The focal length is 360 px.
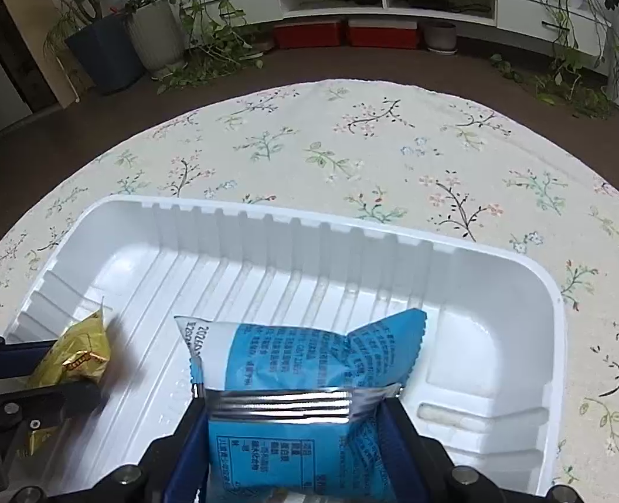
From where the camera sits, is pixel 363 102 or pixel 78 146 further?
pixel 78 146

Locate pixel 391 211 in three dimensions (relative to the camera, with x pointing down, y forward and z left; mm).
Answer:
(-24, 205, -47)

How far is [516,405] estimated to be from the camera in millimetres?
112

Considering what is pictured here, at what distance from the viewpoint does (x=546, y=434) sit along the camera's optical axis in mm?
90

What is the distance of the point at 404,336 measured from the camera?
119 millimetres

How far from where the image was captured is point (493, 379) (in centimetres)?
13.3

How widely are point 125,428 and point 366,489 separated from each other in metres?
0.12

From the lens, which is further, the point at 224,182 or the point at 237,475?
the point at 224,182

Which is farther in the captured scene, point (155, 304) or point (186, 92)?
point (186, 92)

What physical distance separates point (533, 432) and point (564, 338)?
0.131 ft

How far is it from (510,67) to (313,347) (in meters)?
1.80

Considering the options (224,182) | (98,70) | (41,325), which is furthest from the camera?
(98,70)

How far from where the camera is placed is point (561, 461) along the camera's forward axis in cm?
10.4

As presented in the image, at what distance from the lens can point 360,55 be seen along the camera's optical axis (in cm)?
153.9

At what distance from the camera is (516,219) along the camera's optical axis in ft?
0.62

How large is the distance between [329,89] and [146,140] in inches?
7.22

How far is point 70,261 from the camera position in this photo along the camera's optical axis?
196 mm

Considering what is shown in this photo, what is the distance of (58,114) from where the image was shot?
214.2 cm

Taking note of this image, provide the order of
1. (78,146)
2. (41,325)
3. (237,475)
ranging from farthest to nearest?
(78,146)
(41,325)
(237,475)

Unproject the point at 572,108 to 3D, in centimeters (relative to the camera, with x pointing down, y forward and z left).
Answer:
(-66.3, 113.2, -109.3)

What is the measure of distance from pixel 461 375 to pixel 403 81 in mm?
1432

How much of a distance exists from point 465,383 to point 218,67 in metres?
1.91

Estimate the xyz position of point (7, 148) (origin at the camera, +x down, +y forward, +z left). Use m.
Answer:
(-1.011, 2.130, 2.461)
